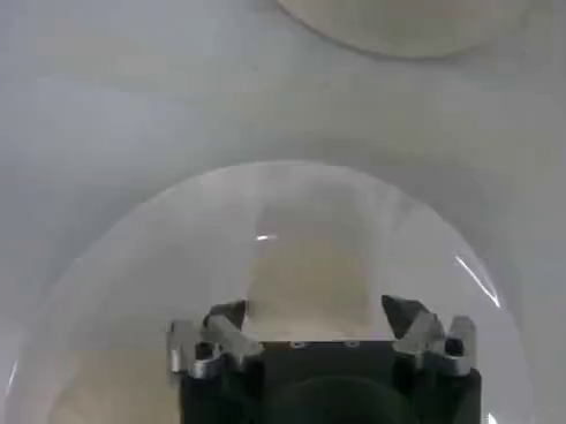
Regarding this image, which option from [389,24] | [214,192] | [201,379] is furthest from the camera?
[389,24]

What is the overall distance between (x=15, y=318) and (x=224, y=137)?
0.542 ft

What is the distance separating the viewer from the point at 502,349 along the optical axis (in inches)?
9.62

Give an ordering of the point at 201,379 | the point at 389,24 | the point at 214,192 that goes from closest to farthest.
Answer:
the point at 201,379 < the point at 214,192 < the point at 389,24

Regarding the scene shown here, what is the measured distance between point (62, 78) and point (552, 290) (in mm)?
377

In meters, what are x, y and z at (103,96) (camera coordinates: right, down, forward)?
(-0.118, -0.076, 0.251)

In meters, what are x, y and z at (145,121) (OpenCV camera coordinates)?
(-0.090, -0.060, 0.252)

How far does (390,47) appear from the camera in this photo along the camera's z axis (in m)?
0.280

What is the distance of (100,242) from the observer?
21.5 centimetres

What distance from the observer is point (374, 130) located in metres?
0.274

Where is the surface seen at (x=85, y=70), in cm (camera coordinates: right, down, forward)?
(-13.0, -9.3, 25.2)

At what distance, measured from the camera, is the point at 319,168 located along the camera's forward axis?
238 mm

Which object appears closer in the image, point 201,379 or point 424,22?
point 201,379

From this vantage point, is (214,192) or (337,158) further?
(337,158)

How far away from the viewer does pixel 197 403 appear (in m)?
0.110

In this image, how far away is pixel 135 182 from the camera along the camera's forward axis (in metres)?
0.244

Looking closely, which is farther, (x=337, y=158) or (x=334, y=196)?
(x=337, y=158)

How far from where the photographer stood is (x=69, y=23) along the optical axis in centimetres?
25.6

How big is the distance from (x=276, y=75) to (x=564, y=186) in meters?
0.243

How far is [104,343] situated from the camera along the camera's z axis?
0.218 meters

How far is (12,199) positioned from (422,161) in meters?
0.273

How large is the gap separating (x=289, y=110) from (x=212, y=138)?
58 millimetres

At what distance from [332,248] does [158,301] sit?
0.368ft
